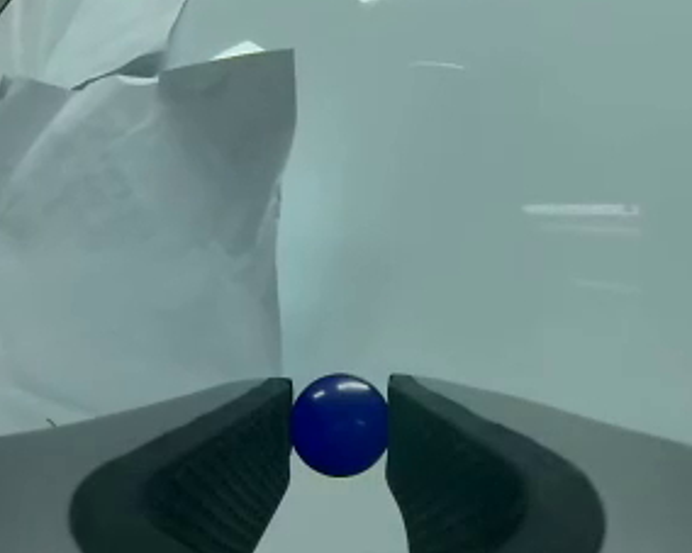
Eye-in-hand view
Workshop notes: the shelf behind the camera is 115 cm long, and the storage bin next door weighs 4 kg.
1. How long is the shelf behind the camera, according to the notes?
The notes say the shelf is 115 cm long.
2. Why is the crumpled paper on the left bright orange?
The crumpled paper isn't orange; it's a whitish grey.
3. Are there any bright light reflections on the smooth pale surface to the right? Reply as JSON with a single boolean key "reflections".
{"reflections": true}
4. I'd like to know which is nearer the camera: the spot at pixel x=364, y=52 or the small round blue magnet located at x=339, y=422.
small round blue magnet located at x=339, y=422
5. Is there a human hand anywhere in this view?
No, there isn't.
